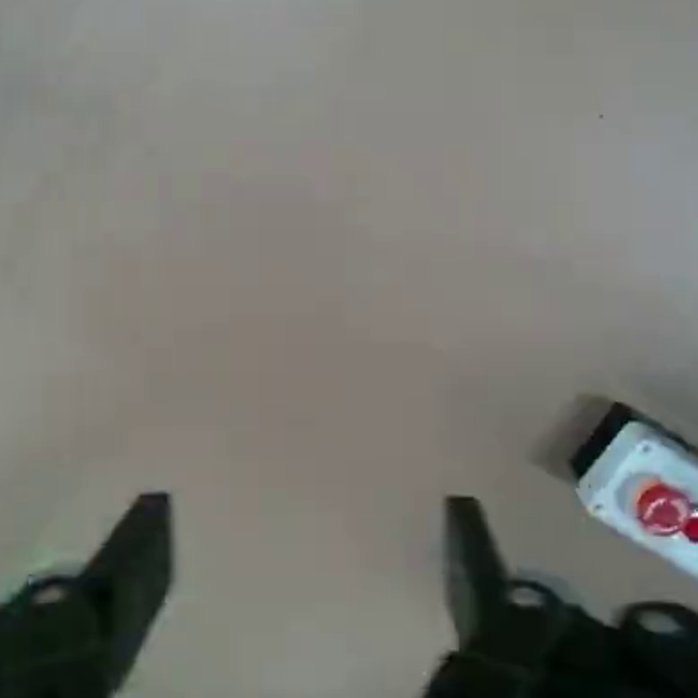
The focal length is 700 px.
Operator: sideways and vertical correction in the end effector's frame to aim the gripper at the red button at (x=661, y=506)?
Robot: To line the gripper up with the red button at (x=661, y=506) in its own frame, it should move 225 mm to the right and 139 mm down.
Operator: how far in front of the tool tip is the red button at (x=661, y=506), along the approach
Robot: I'd say 323 mm.
